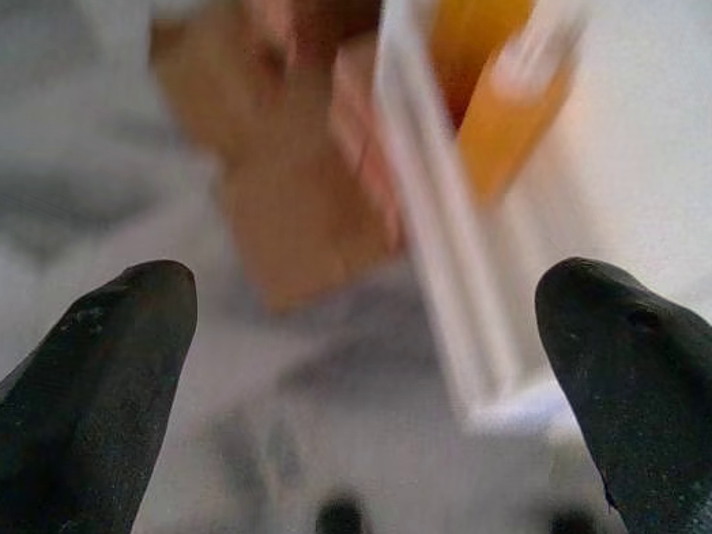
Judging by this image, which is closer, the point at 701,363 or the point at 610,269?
the point at 701,363

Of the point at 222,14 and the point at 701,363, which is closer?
the point at 701,363

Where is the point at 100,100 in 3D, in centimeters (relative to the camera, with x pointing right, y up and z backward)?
(-42.9, 27.9, -89.6)

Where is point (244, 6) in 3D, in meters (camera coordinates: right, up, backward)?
(-0.186, 0.434, -0.897)

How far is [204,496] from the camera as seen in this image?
2.251 feet

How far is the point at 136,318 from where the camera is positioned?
7.2 cm

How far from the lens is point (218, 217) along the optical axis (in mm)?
831

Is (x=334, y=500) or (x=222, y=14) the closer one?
(x=334, y=500)

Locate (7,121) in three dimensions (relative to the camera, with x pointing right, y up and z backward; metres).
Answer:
(-0.579, 0.241, -0.880)

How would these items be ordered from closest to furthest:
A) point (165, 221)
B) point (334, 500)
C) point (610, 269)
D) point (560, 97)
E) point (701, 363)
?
1. point (701, 363)
2. point (610, 269)
3. point (560, 97)
4. point (334, 500)
5. point (165, 221)

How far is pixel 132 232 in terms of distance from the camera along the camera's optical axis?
2.702ft

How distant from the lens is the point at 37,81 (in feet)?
2.978

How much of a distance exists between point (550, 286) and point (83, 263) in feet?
2.743

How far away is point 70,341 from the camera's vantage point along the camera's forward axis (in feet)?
0.223

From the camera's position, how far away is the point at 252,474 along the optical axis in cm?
69.6

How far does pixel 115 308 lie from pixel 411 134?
0.399 m

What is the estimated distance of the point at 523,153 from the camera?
0.376 m

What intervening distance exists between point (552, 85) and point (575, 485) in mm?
545

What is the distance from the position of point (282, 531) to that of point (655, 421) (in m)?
0.690

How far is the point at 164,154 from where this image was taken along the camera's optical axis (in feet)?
2.832

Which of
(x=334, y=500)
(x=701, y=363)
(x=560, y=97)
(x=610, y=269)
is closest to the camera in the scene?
(x=701, y=363)

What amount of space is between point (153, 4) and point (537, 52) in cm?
85.6

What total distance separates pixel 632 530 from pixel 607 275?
0.122ft
